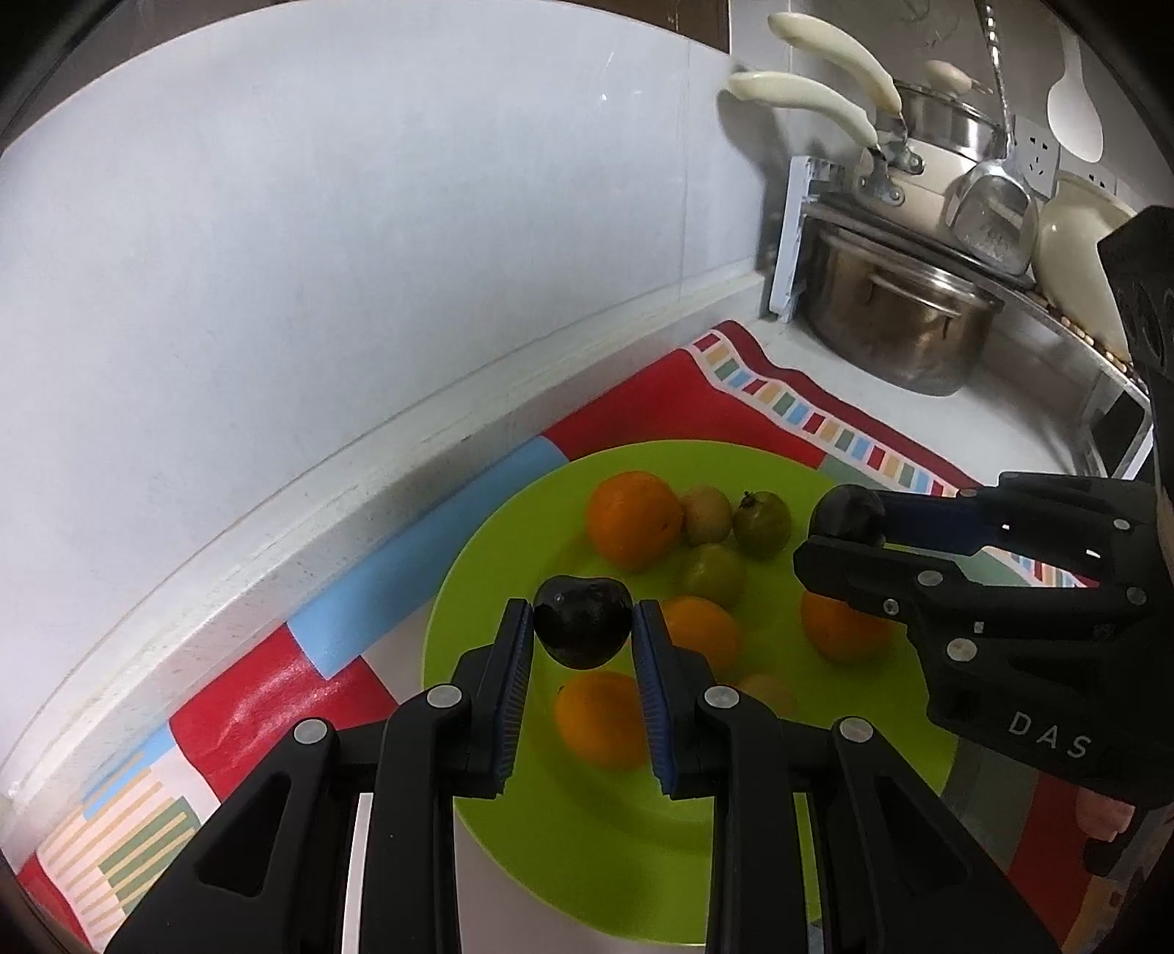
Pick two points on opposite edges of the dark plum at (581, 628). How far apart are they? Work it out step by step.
Real span ≈ 2.6 cm
Edges: (579, 670), (584, 577)
Span in the image = √((584 - 579)² + (670 - 577)²) = 93 px
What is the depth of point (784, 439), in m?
0.26
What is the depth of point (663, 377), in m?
0.27
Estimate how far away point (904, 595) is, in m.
0.09
